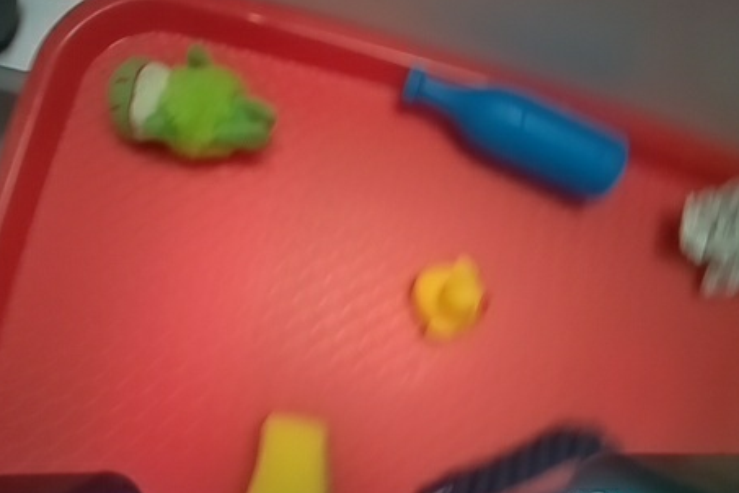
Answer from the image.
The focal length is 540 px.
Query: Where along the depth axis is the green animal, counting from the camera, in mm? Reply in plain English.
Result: Looks like 231 millimetres.
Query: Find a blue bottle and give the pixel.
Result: 517,133
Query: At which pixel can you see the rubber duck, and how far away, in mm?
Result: 449,296, 244 millimetres
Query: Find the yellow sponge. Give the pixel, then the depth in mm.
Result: 287,487, 220 millimetres
